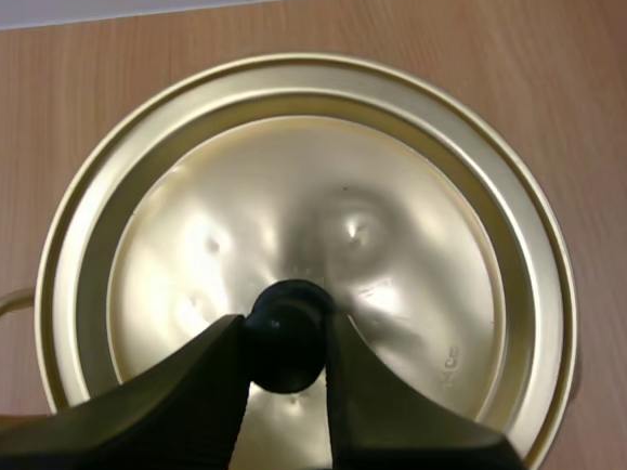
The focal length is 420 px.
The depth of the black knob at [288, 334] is 12 cm.
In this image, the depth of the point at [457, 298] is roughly 15 cm.
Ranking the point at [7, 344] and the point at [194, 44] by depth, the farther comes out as the point at [194, 44].
